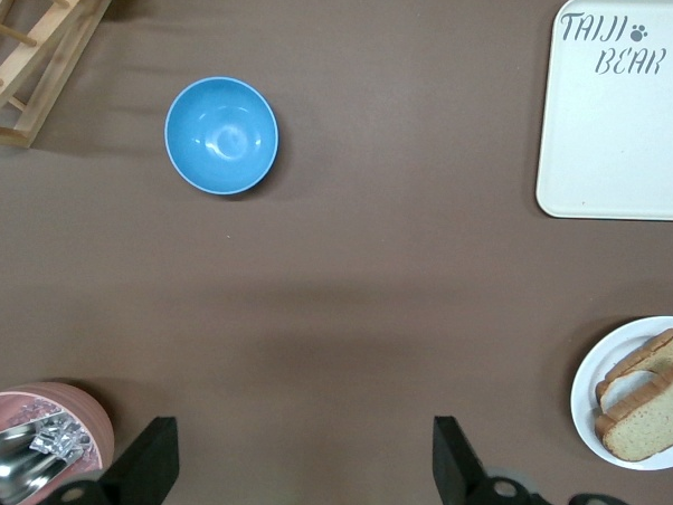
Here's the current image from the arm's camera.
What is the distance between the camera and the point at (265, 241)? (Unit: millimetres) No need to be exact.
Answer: 580
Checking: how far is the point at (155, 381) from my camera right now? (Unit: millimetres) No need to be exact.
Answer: 611
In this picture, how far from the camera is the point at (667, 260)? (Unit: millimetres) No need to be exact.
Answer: 577
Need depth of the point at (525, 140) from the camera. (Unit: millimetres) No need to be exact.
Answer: 557
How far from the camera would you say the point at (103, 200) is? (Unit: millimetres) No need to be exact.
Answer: 575
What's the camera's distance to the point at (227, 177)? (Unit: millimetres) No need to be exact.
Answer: 552
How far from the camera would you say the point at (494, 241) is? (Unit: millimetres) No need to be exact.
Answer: 576
